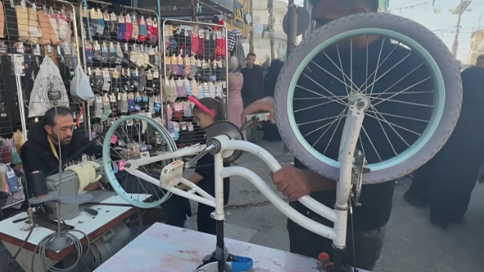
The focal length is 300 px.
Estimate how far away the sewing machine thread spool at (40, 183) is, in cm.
176.6
